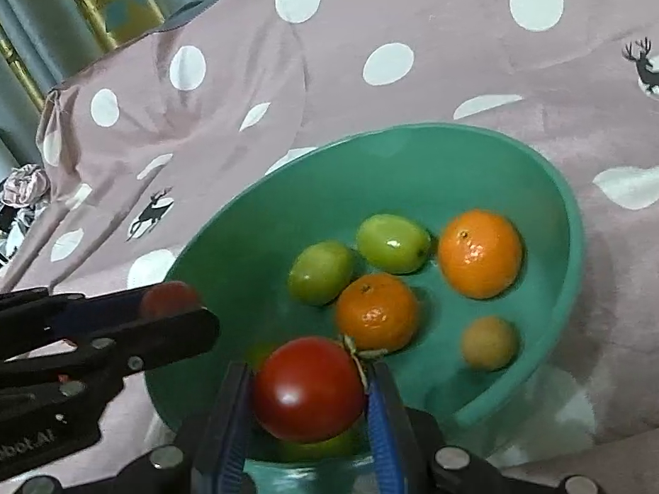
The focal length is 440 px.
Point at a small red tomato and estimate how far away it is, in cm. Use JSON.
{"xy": [308, 396], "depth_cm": 10.5}
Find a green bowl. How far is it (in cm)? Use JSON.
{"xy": [426, 173], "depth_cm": 24.7}
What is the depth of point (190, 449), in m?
0.082
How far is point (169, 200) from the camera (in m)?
0.521
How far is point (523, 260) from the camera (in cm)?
20.6
